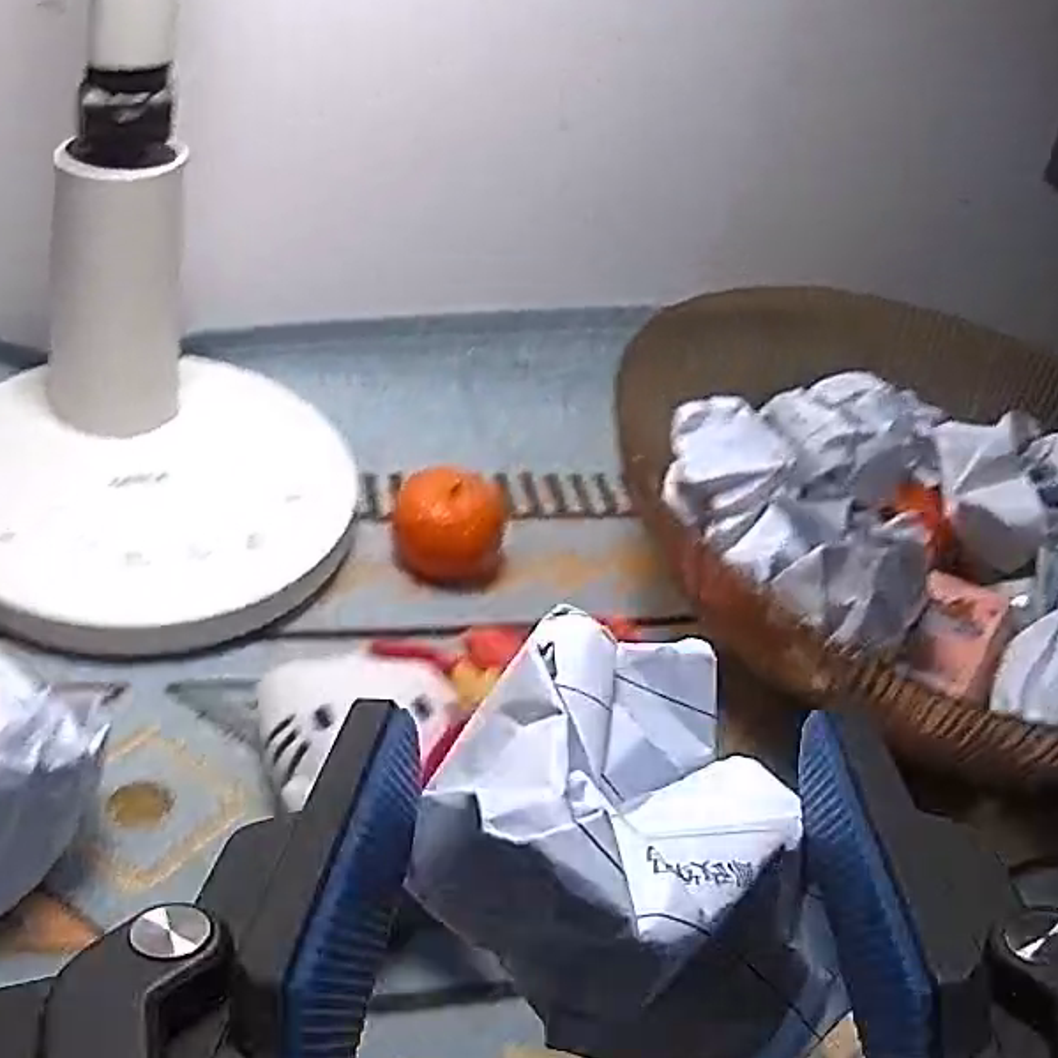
In a depth visualization where nearer surfaces are drawn brighter, which would appear darker, the white crumpled paper ball or the white desk lamp? the white desk lamp
Trimming the picture from its right side, which would disappear sooner: the tangerine seen at x=451, y=525 or the white desk lamp? the tangerine
For the shortest reach from an image edge to the wicker basket seen at x=792, y=627, should the arm enter from the right or left edge? right
Turn the photo upside down with a half-turn. Is the tangerine seen at x=451, y=525 then to the left or right of the white desk lamp? left
Compared with the white desk lamp, does the white crumpled paper ball need the focus ring turned more toward minimum focus? yes
